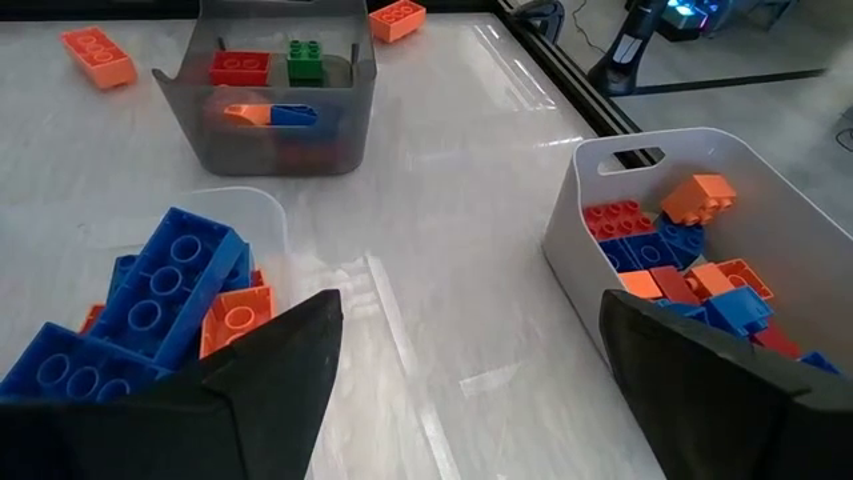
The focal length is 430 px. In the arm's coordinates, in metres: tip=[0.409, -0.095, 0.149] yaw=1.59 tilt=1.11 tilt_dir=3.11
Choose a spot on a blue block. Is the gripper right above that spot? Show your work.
Blue block: pixel (152, 315)
Going straight down, the gripper lands at: (413, 475)
Offset right in the image ≈ -0.121 m
Offset up in the image ≈ 0.040 m
Image right, in the arm's axes = (cos(yaw), sin(yaw)) = (cos(1.59), sin(1.59)) = (-0.019, 1.000)
Image up, in the arm's axes = (-sin(yaw), cos(yaw)) = (-1.000, -0.019)
Move = offset right × image right + offset up × image up = -0.121 × (-0.019, 1.000) + 0.040 × (-1.000, -0.019) = (-0.038, -0.122) m
Target = tip + move = (0.409, -0.095) + (-0.038, -0.122) = (0.371, -0.217) m
Distance to move = √((-0.038)² + (-0.122)²) = 0.128 m
Lined up (within 0.02 m)? 0.128 ≥ 0.02, so no
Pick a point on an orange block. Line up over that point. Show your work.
Orange block: pixel (104, 62)
Going straight down, the gripper lands at: (413, 475)
Offset right in the image ≈ -0.283 m
Offset up in the image ≈ 0.305 m
Image right, in the arm's axes = (cos(yaw), sin(yaw)) = (cos(1.59), sin(1.59)) = (-0.019, 1.000)
Image up, in the arm's axes = (-sin(yaw), cos(yaw)) = (-1.000, -0.019)
Move = offset right × image right + offset up × image up = -0.283 × (-0.019, 1.000) + 0.305 × (-1.000, -0.019) = (-0.300, -0.289) m
Target = tip + move = (0.409, -0.095) + (-0.300, -0.289) = (0.109, -0.384) m
Distance to move = √((-0.300)² + (-0.289)²) = 0.417 m
Lined up already (within 0.02 m)? 0.417 ≥ 0.02, so no
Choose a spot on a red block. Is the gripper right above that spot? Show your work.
Red block: pixel (241, 67)
Going straight down, the gripper lands at: (413, 475)
Offset right in the image ≈ -0.160 m
Offset up in the image ≈ 0.295 m
Image right, in the arm's axes = (cos(yaw), sin(yaw)) = (cos(1.59), sin(1.59)) = (-0.019, 1.000)
Image up, in the arm's axes = (-sin(yaw), cos(yaw)) = (-1.000, -0.019)
Move = offset right × image right + offset up × image up = -0.160 × (-0.019, 1.000) + 0.295 × (-1.000, -0.019) = (-0.292, -0.166) m
Target = tip + move = (0.409, -0.095) + (-0.292, -0.166) = (0.117, -0.261) m
Distance to move = √((-0.292)² + (-0.166)²) = 0.336 m
Lined up (within 0.02 m)? 0.336 ≥ 0.02, so no
